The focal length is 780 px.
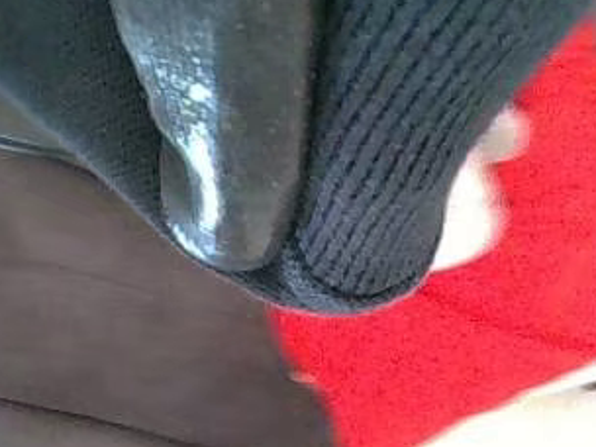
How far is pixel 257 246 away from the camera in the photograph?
8.0 cm

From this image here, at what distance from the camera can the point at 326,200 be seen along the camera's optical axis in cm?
7.3

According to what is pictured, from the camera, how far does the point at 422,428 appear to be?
3.117ft

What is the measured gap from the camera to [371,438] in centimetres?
98.2

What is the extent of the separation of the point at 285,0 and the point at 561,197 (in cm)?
76.1

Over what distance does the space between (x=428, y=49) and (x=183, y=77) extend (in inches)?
0.86

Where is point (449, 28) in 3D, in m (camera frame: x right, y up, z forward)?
(0.013, 0.017, 0.071)

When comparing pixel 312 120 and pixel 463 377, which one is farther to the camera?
pixel 463 377

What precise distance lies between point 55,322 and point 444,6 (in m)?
0.904

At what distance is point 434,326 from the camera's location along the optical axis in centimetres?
89.6

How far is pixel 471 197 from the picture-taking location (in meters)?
0.713

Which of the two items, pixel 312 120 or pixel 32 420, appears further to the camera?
pixel 32 420

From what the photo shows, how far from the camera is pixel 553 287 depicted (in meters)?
0.830

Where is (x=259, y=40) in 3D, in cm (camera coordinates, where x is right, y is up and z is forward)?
(-0.4, 1.6, 7.2)

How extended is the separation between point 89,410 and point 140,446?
0.078 m

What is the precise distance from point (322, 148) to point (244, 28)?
13mm

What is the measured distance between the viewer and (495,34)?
72mm

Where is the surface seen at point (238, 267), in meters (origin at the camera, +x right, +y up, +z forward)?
(-0.007, -0.005, 0.086)

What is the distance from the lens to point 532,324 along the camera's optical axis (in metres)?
0.856

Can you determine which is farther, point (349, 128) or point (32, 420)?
point (32, 420)
